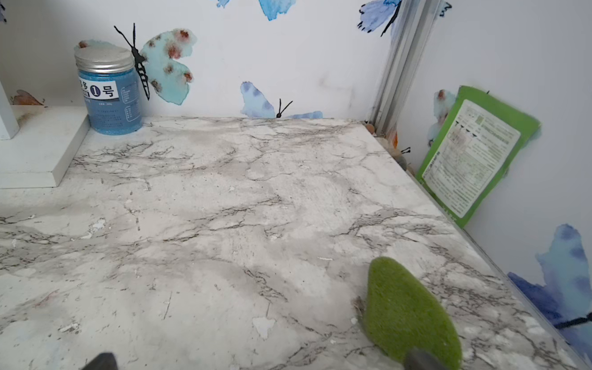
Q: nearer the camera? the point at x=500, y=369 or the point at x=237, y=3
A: point at x=500, y=369
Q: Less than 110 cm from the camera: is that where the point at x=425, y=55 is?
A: Yes.
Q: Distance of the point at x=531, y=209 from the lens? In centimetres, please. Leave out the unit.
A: 34
